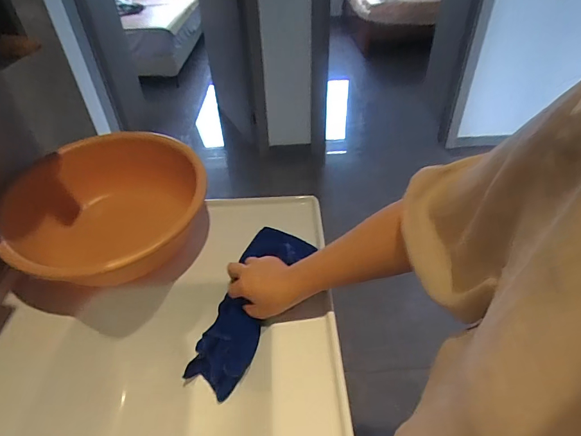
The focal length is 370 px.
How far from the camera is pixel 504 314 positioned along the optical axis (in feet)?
0.77

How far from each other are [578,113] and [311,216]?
20.90 inches

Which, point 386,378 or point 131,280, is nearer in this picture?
point 131,280

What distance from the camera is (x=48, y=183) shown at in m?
0.66

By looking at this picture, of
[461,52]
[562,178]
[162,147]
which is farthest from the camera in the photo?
[461,52]

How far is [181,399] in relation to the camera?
60.5 cm

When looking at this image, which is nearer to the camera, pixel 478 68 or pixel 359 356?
pixel 359 356

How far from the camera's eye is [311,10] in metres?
1.53

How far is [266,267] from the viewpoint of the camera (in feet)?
1.76

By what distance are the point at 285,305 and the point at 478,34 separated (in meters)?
2.08

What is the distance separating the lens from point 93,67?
226.1cm

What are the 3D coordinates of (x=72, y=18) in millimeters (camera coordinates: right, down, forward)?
(-1185, -1083, 2040)

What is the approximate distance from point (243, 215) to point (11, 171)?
0.40 metres

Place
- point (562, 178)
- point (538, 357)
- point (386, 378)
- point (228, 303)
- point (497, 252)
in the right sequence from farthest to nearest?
point (386, 378) → point (228, 303) → point (497, 252) → point (562, 178) → point (538, 357)

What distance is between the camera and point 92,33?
224.0cm

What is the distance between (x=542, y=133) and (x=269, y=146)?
84.27 inches

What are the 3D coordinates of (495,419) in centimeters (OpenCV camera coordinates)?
(12.1, 12.0, 22.2)

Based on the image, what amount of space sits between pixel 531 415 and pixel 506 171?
0.16m

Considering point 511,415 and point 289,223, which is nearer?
point 511,415

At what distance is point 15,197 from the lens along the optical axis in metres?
0.63

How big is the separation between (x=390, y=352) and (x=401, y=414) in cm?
23.4

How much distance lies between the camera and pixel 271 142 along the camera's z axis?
2303mm

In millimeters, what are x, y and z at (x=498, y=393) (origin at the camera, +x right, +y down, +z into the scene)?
(123, 104, 221)
